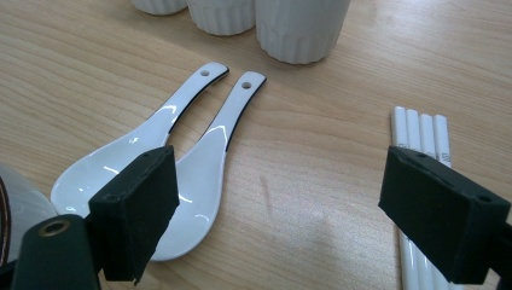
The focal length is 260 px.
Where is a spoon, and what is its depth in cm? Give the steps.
Location: (199, 167)
Edge pixels: (182, 158), (223, 173)
Apparent size = √((223 − 182)² + (173 − 158)²) = 44 px
Physical size ≈ 2.6 cm
Depth = focal length × physical size / apparent size = 260 × 2.6 / 44 = 15.4 cm
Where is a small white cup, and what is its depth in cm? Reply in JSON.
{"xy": [222, 17], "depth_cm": 19.2}
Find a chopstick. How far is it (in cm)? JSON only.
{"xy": [420, 131], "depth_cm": 16.2}
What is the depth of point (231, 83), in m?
0.19
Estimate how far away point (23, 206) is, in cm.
9.5
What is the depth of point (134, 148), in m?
0.16
